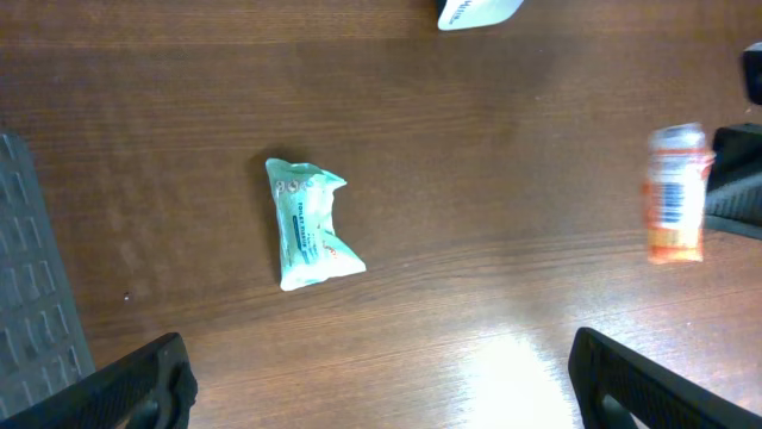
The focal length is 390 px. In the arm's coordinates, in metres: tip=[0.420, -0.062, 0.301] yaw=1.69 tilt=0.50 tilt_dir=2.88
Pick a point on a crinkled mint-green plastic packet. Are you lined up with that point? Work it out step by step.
Crinkled mint-green plastic packet: pixel (318, 257)
Going straight down, the gripper lands at: (323, 252)
Offset right in the image ≈ -0.005 m
Offset up in the image ≈ -0.004 m
Image right, in the arm's axes = (cos(yaw), sin(yaw)) = (cos(1.69), sin(1.69)) = (-0.119, 0.993)
Image up, in the arm's axes = (-sin(yaw), cos(yaw)) = (-0.993, -0.119)
Move = offset right × image right + offset up × image up = -0.005 × (-0.119, 0.993) + (-0.004) × (-0.993, -0.119) = (0.005, -0.004) m
New position = tip + move = (0.420, -0.062) + (0.005, -0.004) = (0.425, -0.066) m
Distance to move = √(0.005² + (-0.004)²) = 0.006 m
Lined up (within 0.02 m)? 0.006 < 0.02, so yes
